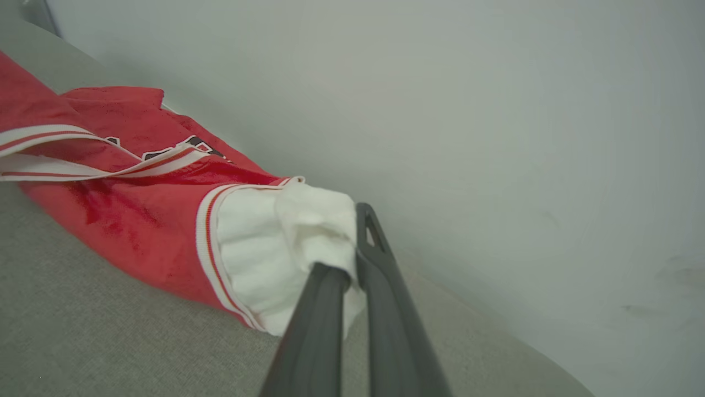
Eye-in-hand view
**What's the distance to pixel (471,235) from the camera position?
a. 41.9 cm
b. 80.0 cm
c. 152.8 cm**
a. 41.9 cm

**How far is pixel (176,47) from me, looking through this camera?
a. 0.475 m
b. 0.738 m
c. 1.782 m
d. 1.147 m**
a. 0.475 m

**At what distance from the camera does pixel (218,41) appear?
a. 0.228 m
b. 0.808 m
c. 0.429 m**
c. 0.429 m

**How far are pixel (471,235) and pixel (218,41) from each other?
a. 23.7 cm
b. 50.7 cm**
b. 50.7 cm

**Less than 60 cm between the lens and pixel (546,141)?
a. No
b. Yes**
b. Yes

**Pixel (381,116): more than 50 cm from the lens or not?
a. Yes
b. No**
b. No

